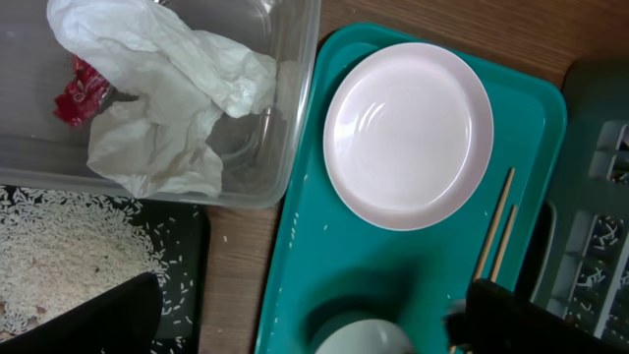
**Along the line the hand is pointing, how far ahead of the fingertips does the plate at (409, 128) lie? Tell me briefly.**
0.251 meters.

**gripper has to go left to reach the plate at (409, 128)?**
no

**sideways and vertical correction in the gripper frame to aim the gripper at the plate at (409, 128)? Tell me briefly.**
Move 0.098 meters to the right and 0.027 meters down.

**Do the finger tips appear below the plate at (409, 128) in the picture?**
Yes.

